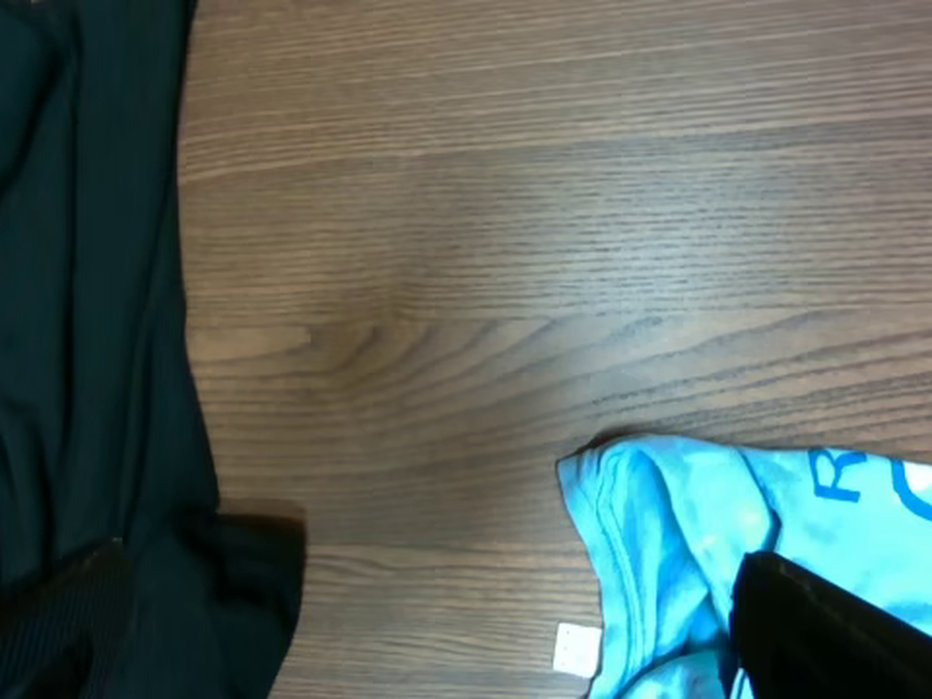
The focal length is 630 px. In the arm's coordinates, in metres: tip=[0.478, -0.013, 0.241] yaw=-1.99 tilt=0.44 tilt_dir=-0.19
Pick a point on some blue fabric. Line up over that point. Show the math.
Blue fabric: pixel (925, 534)
Spot straight below the gripper: (482, 401)
Offset right in the image ~ 0.222 m
Offset up in the image ~ -0.062 m
Image right, in the arm's axes = (cos(yaw), sin(yaw)) = (cos(-1.99), sin(-1.99)) = (-0.407, -0.913)
Image up, in the arm's axes = (-sin(yaw), cos(yaw)) = (0.913, -0.407)
Move = offset right * image right + offset up * image up = 0.222 * (-0.407, -0.913) + (-0.062) * (0.913, -0.407) = (-0.147, -0.177) m
Goal = tip + move = (0.478, -0.013) + (-0.147, -0.177) = (0.331, -0.190) m
Distance to move = sqrt((-0.147)**2 + (-0.177)**2) = 0.230 m
Lined up already (within 0.02 m)? 0.230 >= 0.02, so no
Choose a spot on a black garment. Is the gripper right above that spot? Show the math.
Black garment: pixel (32, 433)
Spot straight below the gripper: (482, 401)
Offset right in the image ~ -0.254 m
Offset up in the image ~ -0.023 m
Image right, in the arm's axes = (cos(yaw), sin(yaw)) = (cos(-1.99), sin(-1.99)) = (-0.407, -0.913)
Image up, in the arm's axes = (-sin(yaw), cos(yaw)) = (0.913, -0.407)
Move = offset right * image right + offset up * image up = -0.254 * (-0.407, -0.913) + (-0.023) * (0.913, -0.407) = (0.082, 0.241) m
Goal = tip + move = (0.478, -0.013) + (0.082, 0.241) = (0.560, 0.228) m
Distance to move = sqrt(0.082**2 + 0.241**2) = 0.255 m
Lined up (within 0.02 m)? 0.255 >= 0.02, so no
